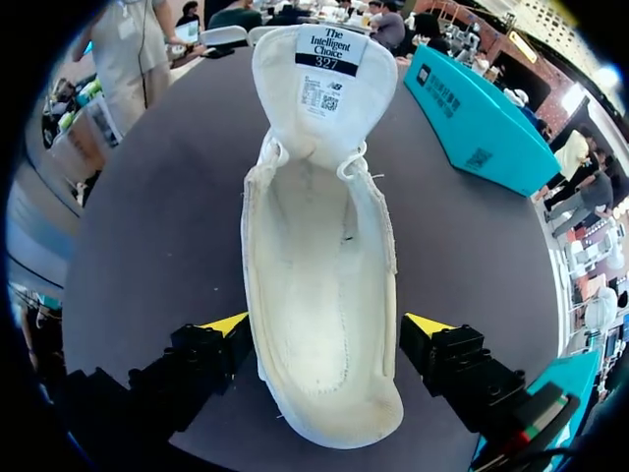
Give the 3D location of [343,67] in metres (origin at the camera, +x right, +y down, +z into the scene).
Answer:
(0.008, -0.093, 0.081)

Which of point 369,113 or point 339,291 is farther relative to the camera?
point 339,291

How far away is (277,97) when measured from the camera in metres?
0.09

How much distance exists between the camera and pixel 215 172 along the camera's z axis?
0.21m

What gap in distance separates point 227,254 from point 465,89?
0.42 m

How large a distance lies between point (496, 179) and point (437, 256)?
264 millimetres

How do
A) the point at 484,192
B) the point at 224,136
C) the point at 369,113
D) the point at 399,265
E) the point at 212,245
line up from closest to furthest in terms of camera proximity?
the point at 369,113, the point at 212,245, the point at 399,265, the point at 224,136, the point at 484,192

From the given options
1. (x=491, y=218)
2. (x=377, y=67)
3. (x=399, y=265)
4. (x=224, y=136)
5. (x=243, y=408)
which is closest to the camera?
(x=377, y=67)

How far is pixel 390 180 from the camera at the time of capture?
0.819 ft

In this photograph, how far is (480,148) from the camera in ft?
0.79

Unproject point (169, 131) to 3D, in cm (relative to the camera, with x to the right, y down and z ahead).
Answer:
(-27.0, -18.8, 23.6)

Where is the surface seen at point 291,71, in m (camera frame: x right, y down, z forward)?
(-0.020, -0.094, 0.085)

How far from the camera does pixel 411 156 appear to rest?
27.9 cm

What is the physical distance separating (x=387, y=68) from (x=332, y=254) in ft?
0.47

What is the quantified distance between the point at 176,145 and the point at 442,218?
0.40 meters

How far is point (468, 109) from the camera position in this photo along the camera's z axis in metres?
0.23

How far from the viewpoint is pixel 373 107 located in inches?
3.57

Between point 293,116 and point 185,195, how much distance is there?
0.570ft

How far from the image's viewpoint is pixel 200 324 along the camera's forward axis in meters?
0.15

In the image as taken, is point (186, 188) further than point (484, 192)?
No

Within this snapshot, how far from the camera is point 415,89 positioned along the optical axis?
37.5cm

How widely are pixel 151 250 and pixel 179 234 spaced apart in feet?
0.14

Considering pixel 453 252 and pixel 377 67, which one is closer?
pixel 377 67
